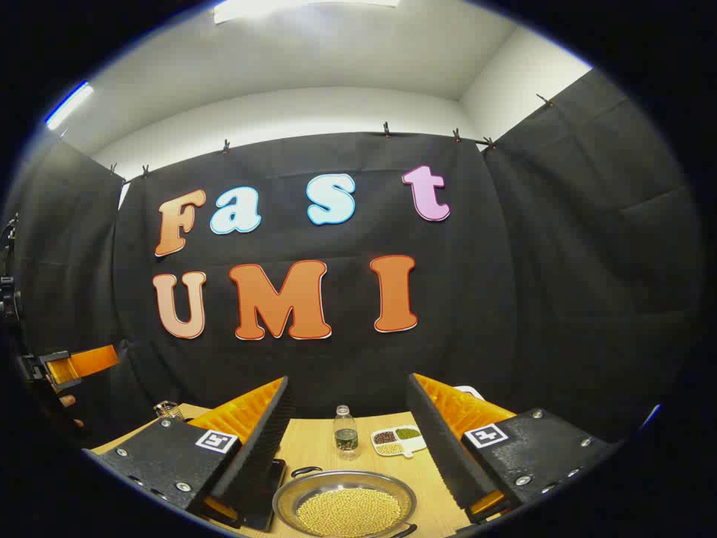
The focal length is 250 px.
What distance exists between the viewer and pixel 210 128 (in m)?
0.985

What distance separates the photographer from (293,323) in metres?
0.777

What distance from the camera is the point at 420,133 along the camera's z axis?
1.105 metres

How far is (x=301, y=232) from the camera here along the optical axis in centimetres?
83.1

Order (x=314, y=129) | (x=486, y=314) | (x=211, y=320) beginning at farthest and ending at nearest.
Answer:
(x=314, y=129) → (x=486, y=314) → (x=211, y=320)

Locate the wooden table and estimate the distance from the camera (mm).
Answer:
[314,447], 498 mm

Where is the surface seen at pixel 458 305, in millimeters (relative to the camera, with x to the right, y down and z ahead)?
(382, 153, 847)

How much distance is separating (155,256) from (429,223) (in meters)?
1.127

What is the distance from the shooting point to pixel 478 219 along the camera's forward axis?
3.031 ft

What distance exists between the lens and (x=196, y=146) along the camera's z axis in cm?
95.3

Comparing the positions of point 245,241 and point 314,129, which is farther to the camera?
point 314,129

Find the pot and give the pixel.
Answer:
(347,504)

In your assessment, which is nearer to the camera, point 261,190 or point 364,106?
point 261,190

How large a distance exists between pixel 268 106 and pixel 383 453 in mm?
1929

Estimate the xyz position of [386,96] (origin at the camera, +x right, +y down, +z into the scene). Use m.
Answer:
(0.205, -1.272, 1.160)

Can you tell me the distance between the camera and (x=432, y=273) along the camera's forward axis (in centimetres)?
86.6

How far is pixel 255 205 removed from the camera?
830mm

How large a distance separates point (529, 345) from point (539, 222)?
57.0 cm

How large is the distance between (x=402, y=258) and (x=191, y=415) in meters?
1.078
